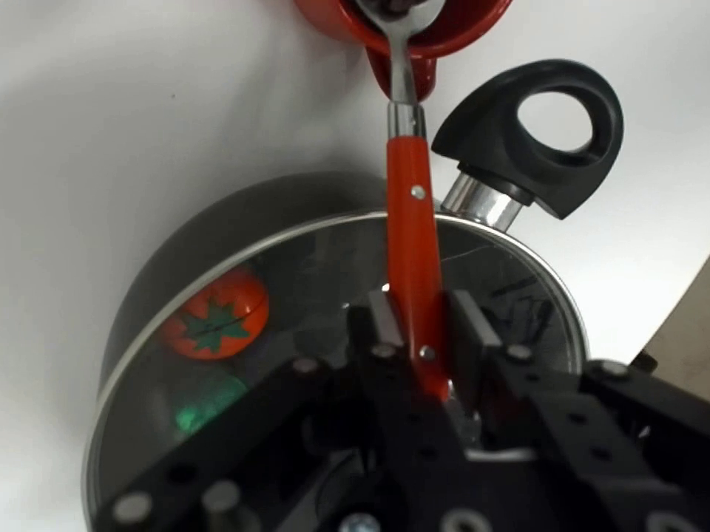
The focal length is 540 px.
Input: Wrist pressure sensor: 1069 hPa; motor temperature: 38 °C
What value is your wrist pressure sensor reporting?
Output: My wrist pressure sensor reads 1069 hPa.
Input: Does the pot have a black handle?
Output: Yes, it does.
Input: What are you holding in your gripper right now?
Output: I'm holding a spoon by its red handle.
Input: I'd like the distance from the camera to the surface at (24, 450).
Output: It's roughly 315 millimeters from the lens.
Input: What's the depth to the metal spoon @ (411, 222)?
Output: Approximately 175 millimeters.
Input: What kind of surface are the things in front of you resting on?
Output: They are resting on a plain white surface.
